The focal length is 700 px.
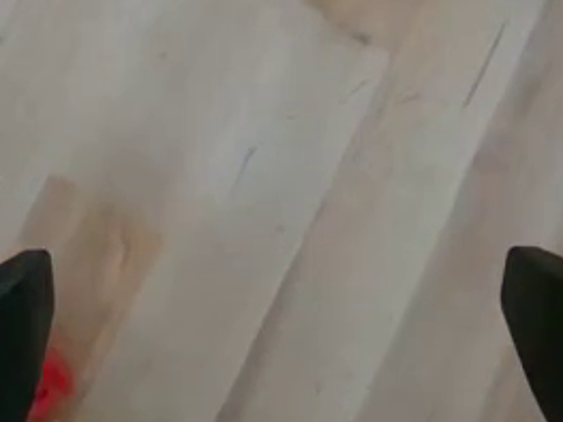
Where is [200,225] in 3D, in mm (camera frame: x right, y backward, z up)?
(-28, -234, -5)

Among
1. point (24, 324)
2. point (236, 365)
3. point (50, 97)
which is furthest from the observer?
point (236, 365)

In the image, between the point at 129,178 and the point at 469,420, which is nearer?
the point at 129,178

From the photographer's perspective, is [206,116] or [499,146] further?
[499,146]

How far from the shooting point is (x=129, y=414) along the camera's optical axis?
0.758 ft

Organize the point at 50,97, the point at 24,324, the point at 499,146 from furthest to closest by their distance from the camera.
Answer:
the point at 499,146 > the point at 50,97 > the point at 24,324

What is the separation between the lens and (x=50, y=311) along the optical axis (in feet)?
0.35

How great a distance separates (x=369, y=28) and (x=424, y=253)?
0.08 m

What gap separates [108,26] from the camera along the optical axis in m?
0.22

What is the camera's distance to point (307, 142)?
24.3cm

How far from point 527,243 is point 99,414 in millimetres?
167

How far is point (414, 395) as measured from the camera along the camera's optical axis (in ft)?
0.86

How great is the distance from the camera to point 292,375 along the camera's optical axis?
0.810 feet

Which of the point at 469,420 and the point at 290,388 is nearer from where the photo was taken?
the point at 290,388

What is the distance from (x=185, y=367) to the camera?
0.23m

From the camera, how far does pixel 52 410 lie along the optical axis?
0.22m

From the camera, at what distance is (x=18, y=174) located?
0.22m

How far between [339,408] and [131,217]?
10.0 centimetres

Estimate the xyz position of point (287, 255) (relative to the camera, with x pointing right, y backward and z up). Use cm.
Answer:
(0.1, -24.4, -1.5)

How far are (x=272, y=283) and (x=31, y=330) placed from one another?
0.15 m

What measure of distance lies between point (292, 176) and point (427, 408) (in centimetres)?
9.8

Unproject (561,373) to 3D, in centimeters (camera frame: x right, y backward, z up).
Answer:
(3.7, -9.7, -2.1)
